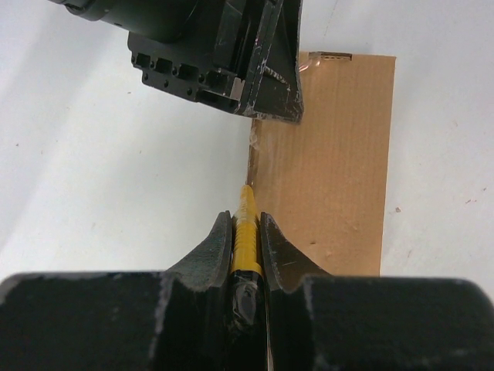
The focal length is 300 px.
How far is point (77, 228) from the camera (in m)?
0.277
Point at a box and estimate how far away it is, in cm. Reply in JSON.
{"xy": [332, 154], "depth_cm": 21.1}
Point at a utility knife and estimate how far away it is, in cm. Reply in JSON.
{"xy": [245, 202], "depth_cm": 15.3}
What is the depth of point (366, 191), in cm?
20.6
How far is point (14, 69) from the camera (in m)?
0.294
